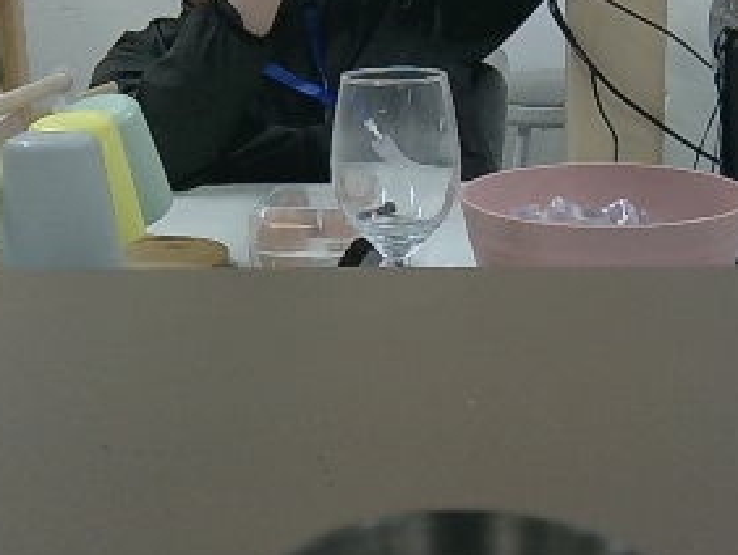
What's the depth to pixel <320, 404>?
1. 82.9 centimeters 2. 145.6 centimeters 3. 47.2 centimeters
3. 47.2 centimeters

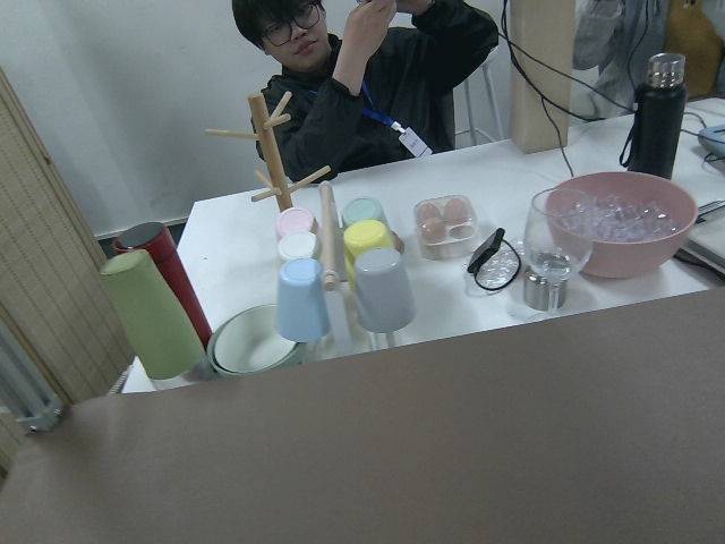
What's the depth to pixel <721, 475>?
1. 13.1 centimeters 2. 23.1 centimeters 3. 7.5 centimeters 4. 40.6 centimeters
4. 40.6 centimeters

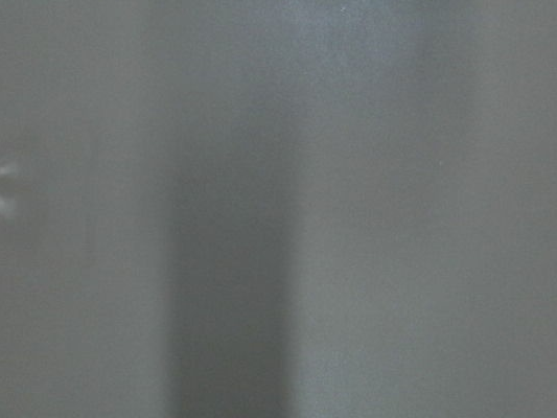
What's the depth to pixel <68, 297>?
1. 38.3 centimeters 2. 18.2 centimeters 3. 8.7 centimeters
1. 38.3 centimeters

